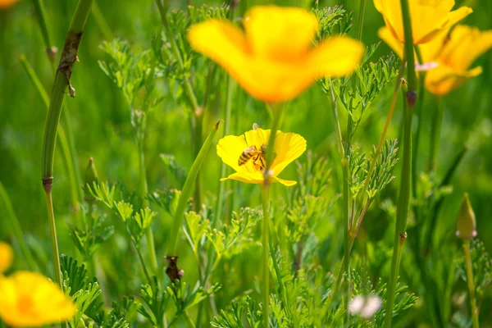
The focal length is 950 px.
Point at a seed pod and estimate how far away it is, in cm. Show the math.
Position in the image: (466, 220)
Endpoints: (465, 193), (466, 239)
Size in the image = √((466 - 465)² + (239 - 193)²) = 46 px
Physical size ≈ 2.2 cm
Distance from the camera = focal length × physical size / size in the image = 950 × 2.2 / 46 = 45.4 cm
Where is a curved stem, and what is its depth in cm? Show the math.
Position in the image: (54, 239)
Endpoints: (47, 191), (61, 289)
Size in the image = √((61 - 47)² + (289 - 191)²) = 99 px
Physical size ≈ 4.2 cm
Distance from the camera = focal length × physical size / size in the image = 950 × 4.2 / 99 = 40.3 cm
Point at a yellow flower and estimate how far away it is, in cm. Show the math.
Position in the image: (275, 52)
Endpoints: (189, 42), (360, 60)
Size in the image = √((360 - 189)² + (60 - 42)²) = 172 px
Physical size ≈ 5.7 cm
Distance from the camera = focal length × physical size / size in the image = 950 × 5.7 / 172 = 31.5 cm
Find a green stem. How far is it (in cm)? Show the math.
Position in the image: (345, 198)
Endpoints: (330, 80), (347, 323)
Size in the image = √((347 - 330)² + (323 - 80)²) = 244 px
Physical size ≈ 10.7 cm
Distance from the camera = focal length × physical size / size in the image = 950 × 10.7 / 244 = 41.7 cm
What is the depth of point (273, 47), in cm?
32.2
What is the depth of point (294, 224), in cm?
47.4
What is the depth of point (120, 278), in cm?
58.3
